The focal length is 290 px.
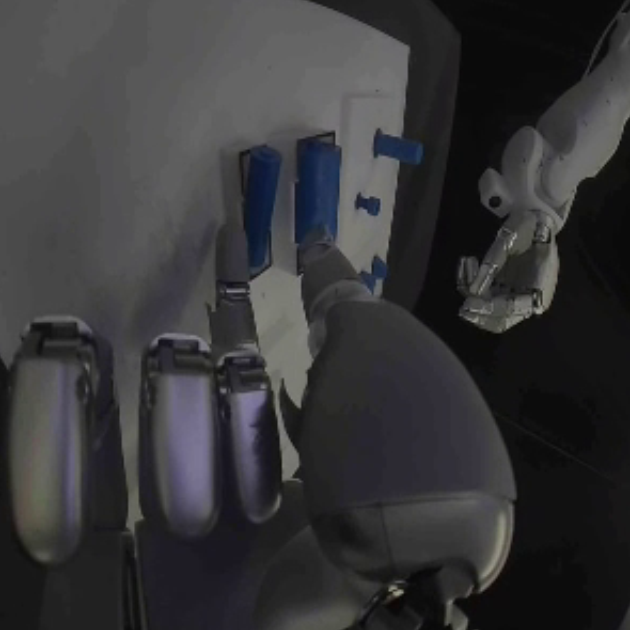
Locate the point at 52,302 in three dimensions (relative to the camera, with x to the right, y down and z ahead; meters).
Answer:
(-0.093, -0.004, 0.074)

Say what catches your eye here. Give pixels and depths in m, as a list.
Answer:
- block (317,199): 0.151 m

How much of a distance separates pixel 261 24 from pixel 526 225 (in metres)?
0.35

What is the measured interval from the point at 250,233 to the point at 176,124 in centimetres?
5.5

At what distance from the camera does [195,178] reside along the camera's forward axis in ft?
0.37

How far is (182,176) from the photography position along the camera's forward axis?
108 millimetres

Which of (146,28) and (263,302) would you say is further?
(263,302)

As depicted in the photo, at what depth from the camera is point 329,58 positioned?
0.16 metres

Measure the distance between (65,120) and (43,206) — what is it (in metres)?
0.02

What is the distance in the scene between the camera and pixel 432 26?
32.4cm

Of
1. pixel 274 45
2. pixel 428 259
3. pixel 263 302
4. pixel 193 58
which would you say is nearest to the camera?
pixel 193 58

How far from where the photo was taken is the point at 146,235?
0.10 m

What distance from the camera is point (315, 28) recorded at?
0.467 ft

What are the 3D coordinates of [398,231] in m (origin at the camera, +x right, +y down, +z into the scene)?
(0.124, -0.097, 0.407)

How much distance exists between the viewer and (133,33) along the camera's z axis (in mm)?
69

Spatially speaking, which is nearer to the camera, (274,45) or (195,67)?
(195,67)

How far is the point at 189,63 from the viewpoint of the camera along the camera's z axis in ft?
0.30
